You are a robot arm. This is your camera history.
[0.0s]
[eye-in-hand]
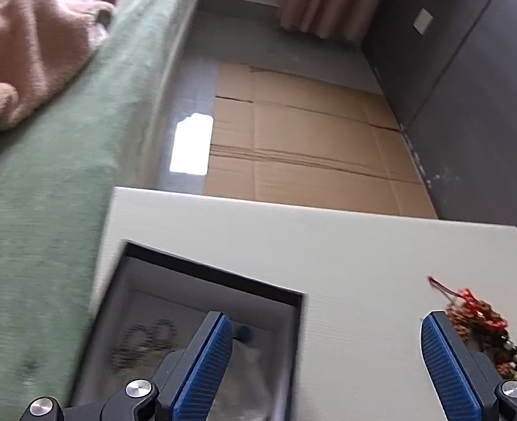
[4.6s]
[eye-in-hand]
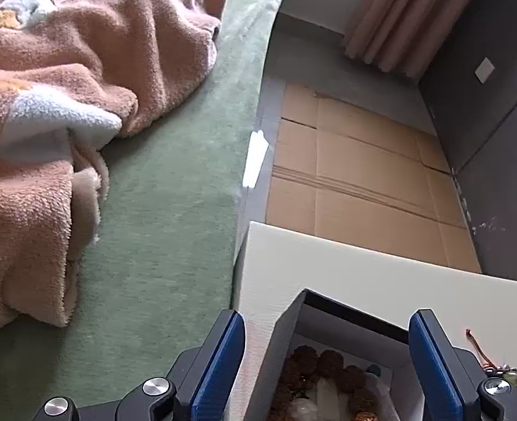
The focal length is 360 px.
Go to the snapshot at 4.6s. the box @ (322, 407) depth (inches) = 7.5
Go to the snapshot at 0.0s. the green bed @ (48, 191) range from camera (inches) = 9.9
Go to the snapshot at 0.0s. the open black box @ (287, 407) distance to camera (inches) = 5.9
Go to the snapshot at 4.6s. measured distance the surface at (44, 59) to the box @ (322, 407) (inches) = 13.1
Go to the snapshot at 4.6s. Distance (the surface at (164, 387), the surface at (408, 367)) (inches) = 7.8
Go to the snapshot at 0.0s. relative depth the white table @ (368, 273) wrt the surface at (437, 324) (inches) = 7.0
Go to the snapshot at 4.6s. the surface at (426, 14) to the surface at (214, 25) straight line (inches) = 50.6
